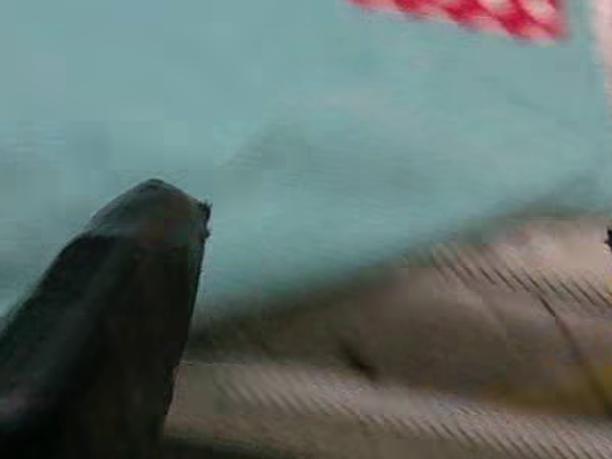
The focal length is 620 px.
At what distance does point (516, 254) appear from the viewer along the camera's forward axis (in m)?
0.26

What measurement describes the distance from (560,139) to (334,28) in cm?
12.9

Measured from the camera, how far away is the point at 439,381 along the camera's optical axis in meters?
0.29

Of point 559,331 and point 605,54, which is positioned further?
point 605,54

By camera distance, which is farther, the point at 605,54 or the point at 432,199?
the point at 605,54

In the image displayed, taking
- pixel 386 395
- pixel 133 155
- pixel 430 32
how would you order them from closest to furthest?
pixel 133 155, pixel 386 395, pixel 430 32

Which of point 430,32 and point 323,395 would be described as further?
point 430,32

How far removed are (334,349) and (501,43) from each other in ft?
0.62

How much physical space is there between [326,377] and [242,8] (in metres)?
0.19

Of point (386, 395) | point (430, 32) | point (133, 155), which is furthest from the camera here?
point (430, 32)

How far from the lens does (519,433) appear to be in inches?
11.60

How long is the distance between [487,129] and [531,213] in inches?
1.90

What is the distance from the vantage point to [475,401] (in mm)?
291

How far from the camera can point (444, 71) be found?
31.6 centimetres

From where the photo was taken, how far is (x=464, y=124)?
0.29 meters

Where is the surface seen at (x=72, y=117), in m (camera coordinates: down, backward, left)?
(-0.047, -0.268, 0.097)

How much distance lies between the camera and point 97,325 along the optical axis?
6.5 centimetres

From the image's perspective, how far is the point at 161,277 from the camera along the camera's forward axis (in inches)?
3.16

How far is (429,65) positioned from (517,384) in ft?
0.53

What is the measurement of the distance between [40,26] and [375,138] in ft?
0.54

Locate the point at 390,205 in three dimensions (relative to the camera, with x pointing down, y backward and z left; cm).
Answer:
(-0.9, -25.7, -3.5)

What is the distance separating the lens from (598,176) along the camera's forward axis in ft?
0.96

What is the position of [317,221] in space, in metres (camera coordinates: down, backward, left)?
(-0.003, -0.249, -0.005)
